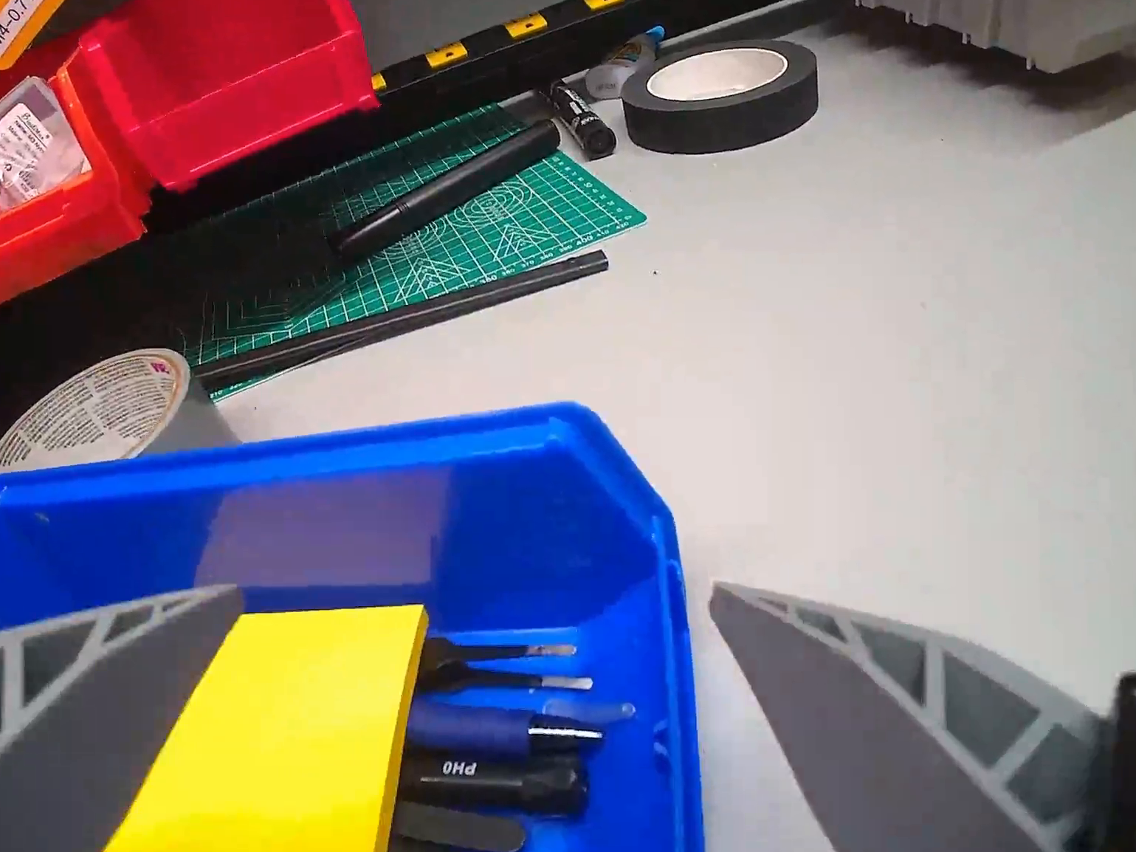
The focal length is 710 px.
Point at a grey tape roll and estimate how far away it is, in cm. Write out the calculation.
Pixel: (745, 91)
Edges: (623, 108), (817, 86)
Apparent size = √((817 − 623)² + (108 − 86)²) = 195 px
Real size ≈ 10.4 cm
Depth = focal length × real size ÷ apparent size = 710 × 10.4 ÷ 195 = 37.9 cm
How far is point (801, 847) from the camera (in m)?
0.137
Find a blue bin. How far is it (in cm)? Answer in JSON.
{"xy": [515, 523], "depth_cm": 16.4}
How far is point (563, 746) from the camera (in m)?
0.155
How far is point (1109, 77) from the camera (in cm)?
32.9
